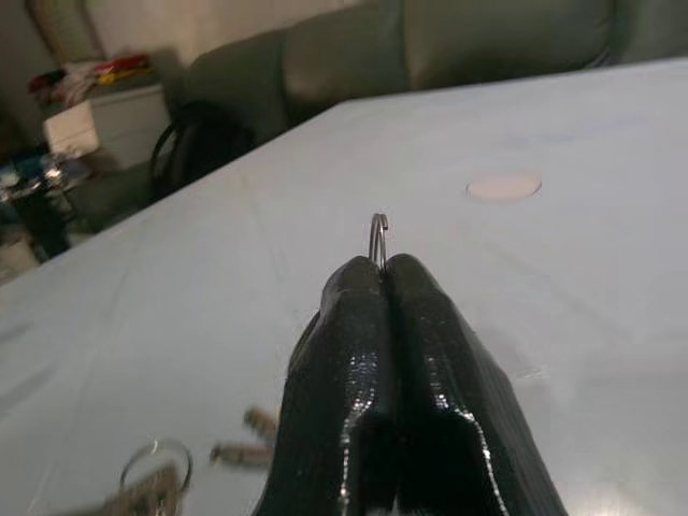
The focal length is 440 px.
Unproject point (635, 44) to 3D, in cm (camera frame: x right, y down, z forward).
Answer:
(64.7, -46.2, 93.9)

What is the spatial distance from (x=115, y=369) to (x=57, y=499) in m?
0.071

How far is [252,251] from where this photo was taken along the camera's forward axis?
299mm

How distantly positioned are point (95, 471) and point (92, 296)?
0.170 m

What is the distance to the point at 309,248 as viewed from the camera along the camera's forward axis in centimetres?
27.9

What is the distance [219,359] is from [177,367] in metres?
0.021

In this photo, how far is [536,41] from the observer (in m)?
1.005

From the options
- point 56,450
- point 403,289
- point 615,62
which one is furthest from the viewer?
point 615,62

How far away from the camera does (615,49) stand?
96.5cm

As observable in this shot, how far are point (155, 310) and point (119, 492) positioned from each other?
127 mm

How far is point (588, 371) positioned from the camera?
143 mm

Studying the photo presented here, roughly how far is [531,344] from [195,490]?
0.415ft

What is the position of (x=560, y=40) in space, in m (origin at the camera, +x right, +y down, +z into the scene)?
(0.505, -0.493, 0.983)

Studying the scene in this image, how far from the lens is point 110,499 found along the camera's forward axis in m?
0.141

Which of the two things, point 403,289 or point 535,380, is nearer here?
point 403,289

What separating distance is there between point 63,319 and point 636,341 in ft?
1.001

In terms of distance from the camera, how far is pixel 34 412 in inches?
7.80

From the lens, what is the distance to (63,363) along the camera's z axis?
0.227 meters

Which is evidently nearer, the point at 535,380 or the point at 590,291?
the point at 535,380

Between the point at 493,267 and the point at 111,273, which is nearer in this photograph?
the point at 493,267

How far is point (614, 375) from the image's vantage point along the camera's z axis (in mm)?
139

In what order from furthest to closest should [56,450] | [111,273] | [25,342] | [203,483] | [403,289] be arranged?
[111,273] > [25,342] > [56,450] > [203,483] > [403,289]

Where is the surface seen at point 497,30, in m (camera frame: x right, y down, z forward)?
(0.380, -0.546, 1.042)
